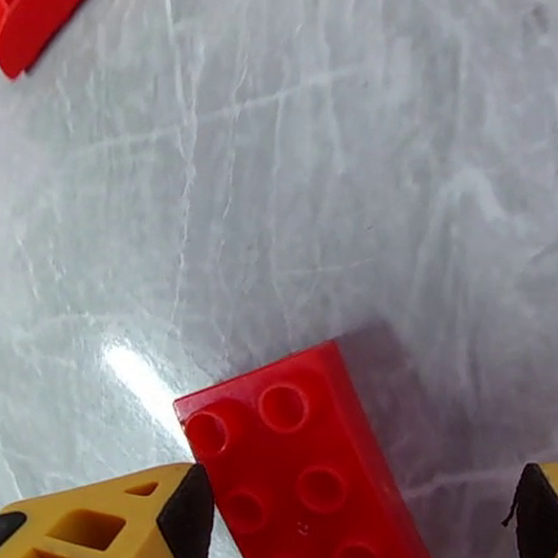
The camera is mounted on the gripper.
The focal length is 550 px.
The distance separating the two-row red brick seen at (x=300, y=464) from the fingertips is 1.4 centimetres.
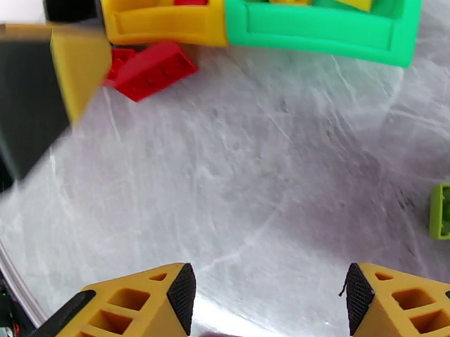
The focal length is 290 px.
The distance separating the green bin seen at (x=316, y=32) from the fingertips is 13.8 centimetres.
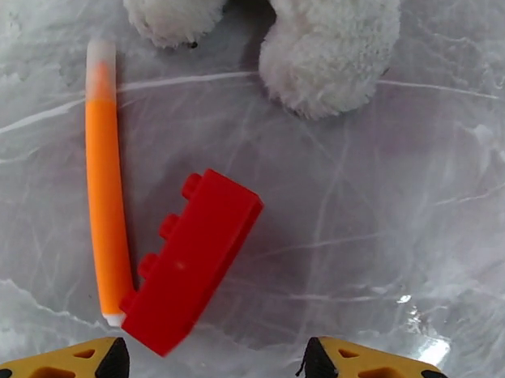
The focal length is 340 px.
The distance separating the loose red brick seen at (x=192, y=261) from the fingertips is 3.1 centimetres.
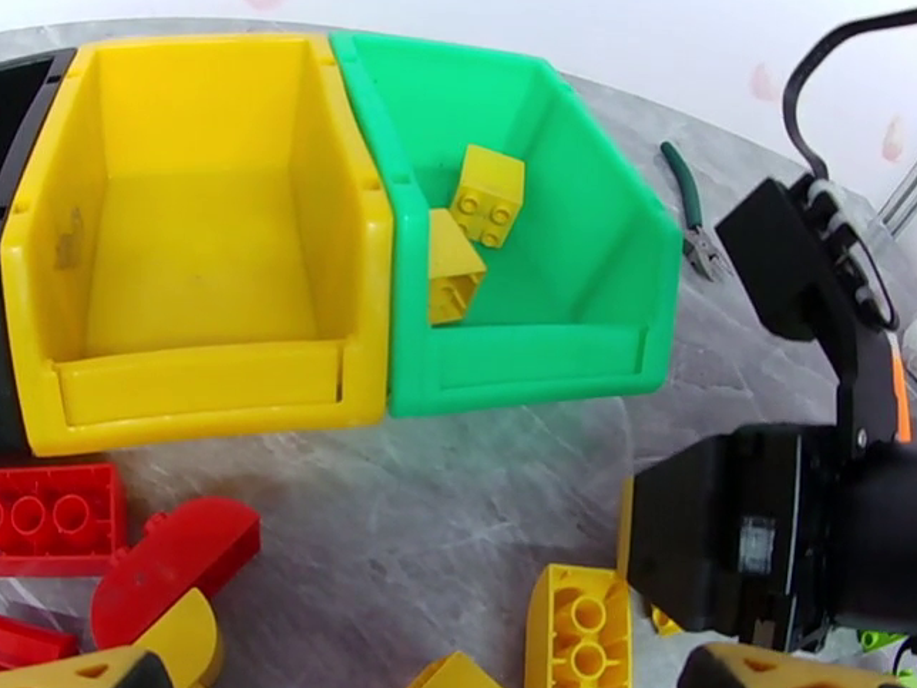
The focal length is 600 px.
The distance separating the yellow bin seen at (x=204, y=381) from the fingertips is 12.1 centimetres.
